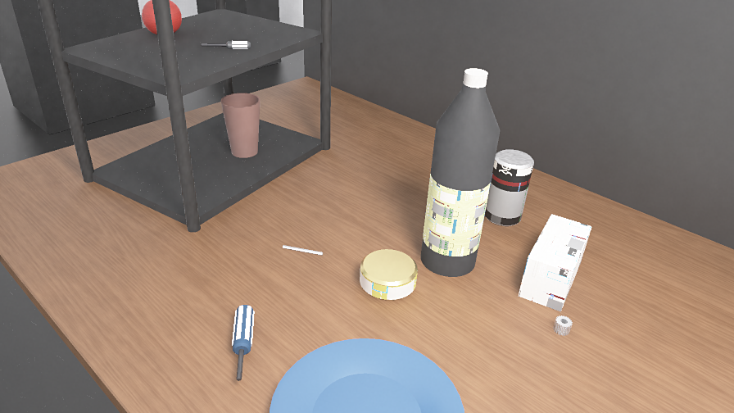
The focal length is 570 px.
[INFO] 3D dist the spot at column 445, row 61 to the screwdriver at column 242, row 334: 0.783 m
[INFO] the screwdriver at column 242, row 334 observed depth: 0.726 m
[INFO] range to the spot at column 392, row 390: 0.686 m
